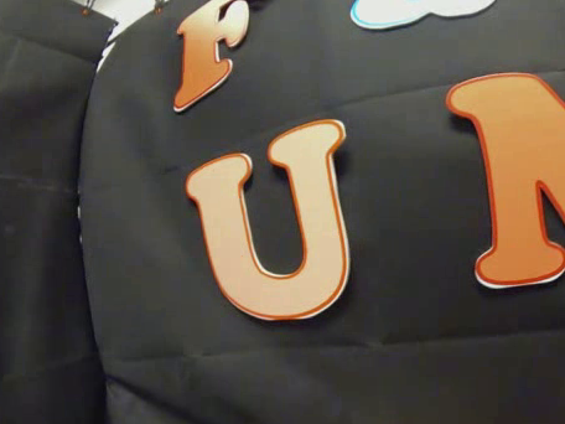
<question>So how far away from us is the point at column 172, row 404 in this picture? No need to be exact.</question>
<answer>74 centimeters.</answer>
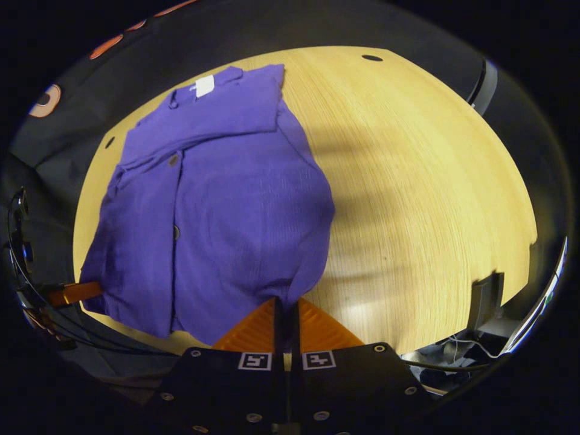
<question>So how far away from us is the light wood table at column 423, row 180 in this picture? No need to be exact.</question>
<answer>19 centimeters.</answer>
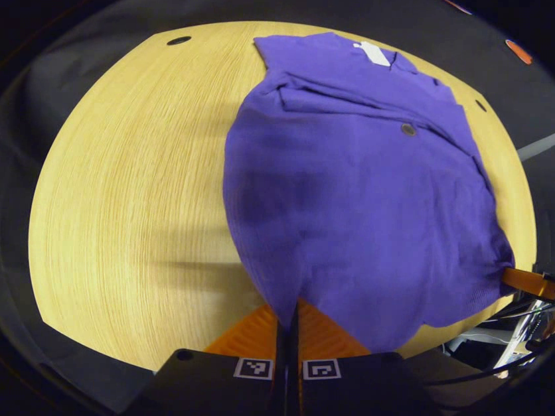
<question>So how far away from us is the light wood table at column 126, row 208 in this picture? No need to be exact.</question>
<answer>19 centimeters.</answer>
